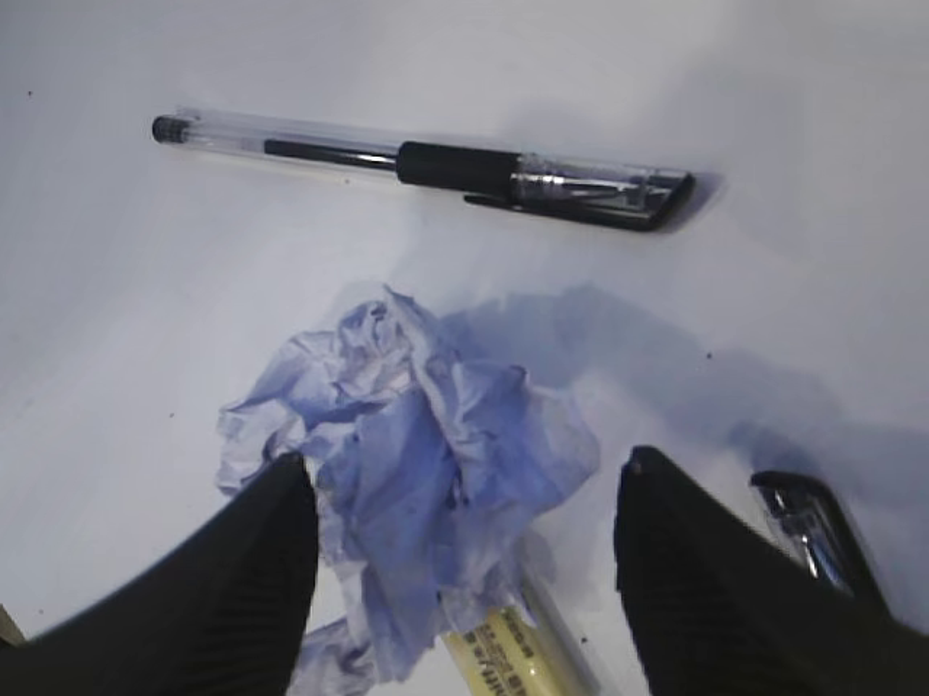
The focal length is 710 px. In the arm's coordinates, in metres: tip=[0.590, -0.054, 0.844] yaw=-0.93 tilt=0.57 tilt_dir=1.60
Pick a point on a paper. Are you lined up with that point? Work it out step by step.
Paper: pixel (421, 448)
Where the gripper would land: (480, 457)
Gap right in the image: about -0.011 m
Gap up in the image: about 0.001 m
Image right, in the arm's axes = (cos(yaw), sin(yaw)) = (cos(-0.93), sin(-0.93)) = (0.598, -0.802)
Image up, in the arm's axes = (-sin(yaw), cos(yaw)) = (0.802, 0.598)
Move = gap right * image right + gap up * image up = -0.011 * (0.598, -0.802) + 0.001 * (0.802, 0.598) = (-0.006, 0.009) m
Target = tip + move = (0.590, -0.054) + (-0.006, 0.009) = (0.584, -0.045) m
Distance to move = sqrt((-0.006)^2 + 0.009^2) = 0.011 m
Lined up (within 0.02 m)? 0.011 < 0.02, so yes
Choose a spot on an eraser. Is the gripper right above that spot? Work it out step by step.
Eraser: pixel (508, 653)
Where the gripper would land: (480, 457)
Gap right in the image: about -0.005 m (measured parallel to the ground, though from here the point appears right of the landing spot)
Gap up in the image: about -0.054 m
Image right, in the arm's axes = (cos(yaw), sin(yaw)) = (cos(-0.93), sin(-0.93)) = (0.598, -0.802)
Image up, in the arm's axes = (-sin(yaw), cos(yaw)) = (0.802, 0.598)
Move = gap right * image right + gap up * image up = -0.005 * (0.598, -0.802) + (-0.054) * (0.802, 0.598) = (-0.046, -0.028) m
Target = tip + move = (0.590, -0.054) + (-0.046, -0.028) = (0.544, -0.082) m
Distance to move = sqrt((-0.046)^2 + (-0.028)^2) = 0.054 m
Lined up (within 0.02 m)? 0.054 >= 0.02, so no
